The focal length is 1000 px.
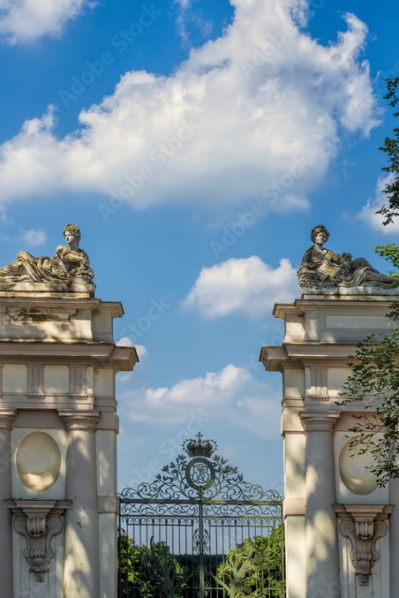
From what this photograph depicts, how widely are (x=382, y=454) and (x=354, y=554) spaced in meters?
2.20

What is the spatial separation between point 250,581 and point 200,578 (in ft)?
2.53

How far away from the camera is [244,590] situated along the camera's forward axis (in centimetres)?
1483

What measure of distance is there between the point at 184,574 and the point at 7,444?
10.7 ft

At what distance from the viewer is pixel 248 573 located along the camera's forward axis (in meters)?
14.8

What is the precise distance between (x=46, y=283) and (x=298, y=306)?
3.82 m

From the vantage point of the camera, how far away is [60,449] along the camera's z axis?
1486 cm

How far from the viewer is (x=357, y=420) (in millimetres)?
14842

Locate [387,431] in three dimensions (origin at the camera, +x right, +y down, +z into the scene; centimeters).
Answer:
(251, 176, 1326)

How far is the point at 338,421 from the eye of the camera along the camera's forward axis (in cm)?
1483

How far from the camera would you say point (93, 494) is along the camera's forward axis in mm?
14591

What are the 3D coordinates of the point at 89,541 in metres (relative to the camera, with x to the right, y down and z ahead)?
(-1.60, 3.52, 14.38)

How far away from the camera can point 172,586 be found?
14824 millimetres

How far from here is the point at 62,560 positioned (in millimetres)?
14468

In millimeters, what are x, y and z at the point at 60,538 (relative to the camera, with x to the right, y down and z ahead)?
(-2036, 3501, 14516)

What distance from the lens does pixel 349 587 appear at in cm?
1433

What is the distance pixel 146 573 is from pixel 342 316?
16.0 ft

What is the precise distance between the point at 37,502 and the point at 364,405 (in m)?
4.96
